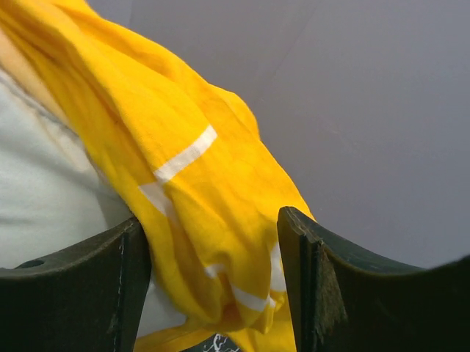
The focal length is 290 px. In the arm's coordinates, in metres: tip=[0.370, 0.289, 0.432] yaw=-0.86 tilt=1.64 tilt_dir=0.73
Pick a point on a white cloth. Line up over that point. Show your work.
White cloth: pixel (57, 202)
Going straight down, the gripper lands at: (219, 211)
Gap right in the image ≈ -0.072 m
Gap up in the image ≈ -0.013 m (as if seen from straight overhead; perspective puts the point's pixel above the landing spot)
Image right, in the arm's axes = (cos(yaw), sin(yaw)) = (cos(-0.86), sin(-0.86)) = (0.652, -0.758)
Image up, in the arm's axes = (-sin(yaw), cos(yaw)) = (0.758, 0.652)
Move = gap right · image right + gap up · image up = -0.072 · (0.652, -0.758) + (-0.013) · (0.758, 0.652) = (-0.057, 0.046) m
Goal = tip + move = (0.370, 0.289) + (-0.057, 0.046) = (0.313, 0.335) m
Length of the move = √((-0.057)² + 0.046²) = 0.073 m
Lined up before moving (within 0.02 m)? 0.073 ≥ 0.02, so no
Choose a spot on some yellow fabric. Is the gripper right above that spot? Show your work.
Yellow fabric: pixel (172, 138)
Going straight down, the gripper lands at: (219, 211)
Gap right in the image ≈ -0.033 m
Gap up in the image ≈ 0.006 m
Image right, in the arm's axes = (cos(yaw), sin(yaw)) = (cos(-0.86), sin(-0.86)) = (0.652, -0.758)
Image up, in the arm's axes = (-sin(yaw), cos(yaw)) = (0.758, 0.652)
Move = gap right · image right + gap up · image up = -0.033 · (0.652, -0.758) + 0.006 · (0.758, 0.652) = (-0.017, 0.029) m
Goal = tip + move = (0.370, 0.289) + (-0.017, 0.029) = (0.353, 0.318) m
Length of the move = √((-0.017)² + 0.029²) = 0.034 m
Lined up (within 0.02 m)? 0.034 ≥ 0.02, so no
